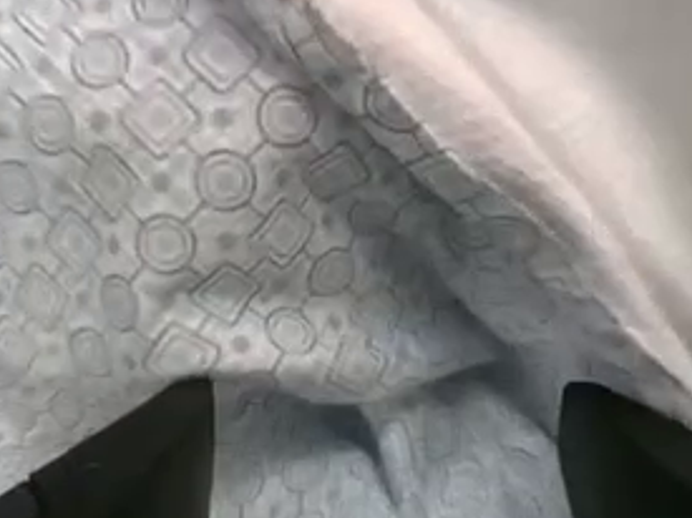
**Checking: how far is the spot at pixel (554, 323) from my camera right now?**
9.9 centimetres

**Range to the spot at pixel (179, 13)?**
9.8 centimetres

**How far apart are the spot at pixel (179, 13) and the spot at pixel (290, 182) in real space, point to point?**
2.4 centimetres

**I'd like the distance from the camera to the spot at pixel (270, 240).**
10.3 centimetres

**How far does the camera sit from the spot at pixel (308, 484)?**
11.7 centimetres

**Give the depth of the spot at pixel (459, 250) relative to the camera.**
10.1 centimetres

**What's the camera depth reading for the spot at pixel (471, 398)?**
11.6 centimetres

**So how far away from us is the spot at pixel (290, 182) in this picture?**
10.0 centimetres

